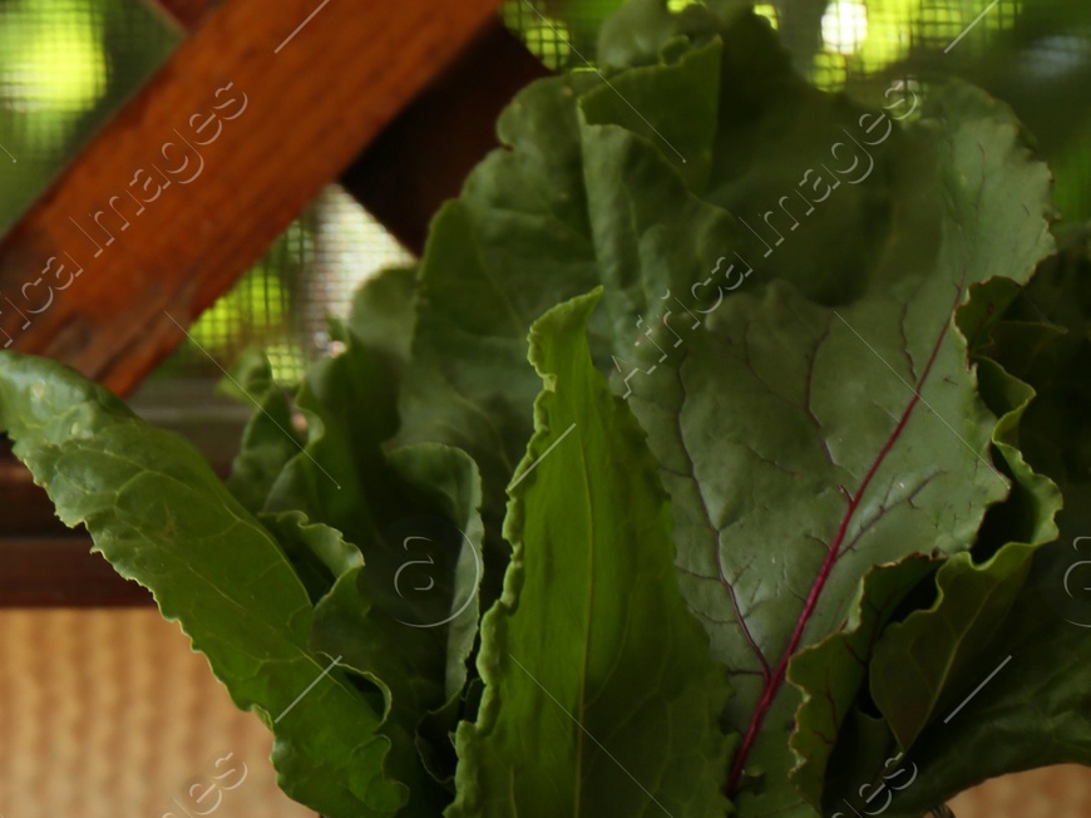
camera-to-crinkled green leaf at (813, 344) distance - 57 centimeters
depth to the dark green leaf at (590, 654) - 54 centimeters
